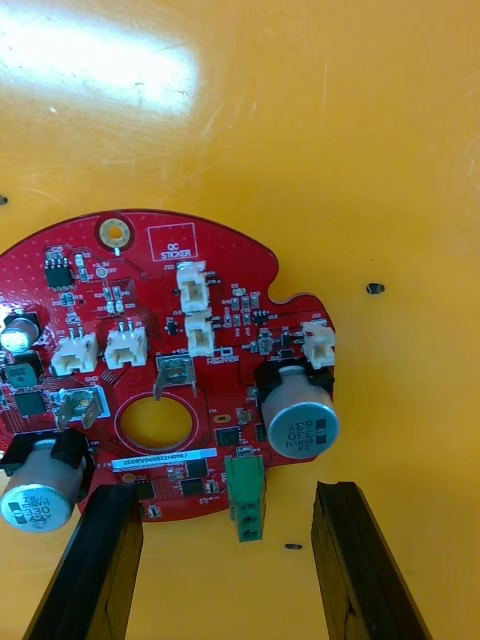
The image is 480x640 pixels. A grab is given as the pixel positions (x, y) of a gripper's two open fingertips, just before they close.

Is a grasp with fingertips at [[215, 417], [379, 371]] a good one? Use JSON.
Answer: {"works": true}

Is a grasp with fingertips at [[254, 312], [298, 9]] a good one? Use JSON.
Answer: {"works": false, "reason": "misses"}

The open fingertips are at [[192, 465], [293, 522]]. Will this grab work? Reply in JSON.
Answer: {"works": false, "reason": "slips"}

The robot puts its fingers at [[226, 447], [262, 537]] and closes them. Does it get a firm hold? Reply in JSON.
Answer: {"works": false, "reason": "slips"}

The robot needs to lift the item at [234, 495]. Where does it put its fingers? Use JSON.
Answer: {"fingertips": [[188, 497], [298, 495]]}

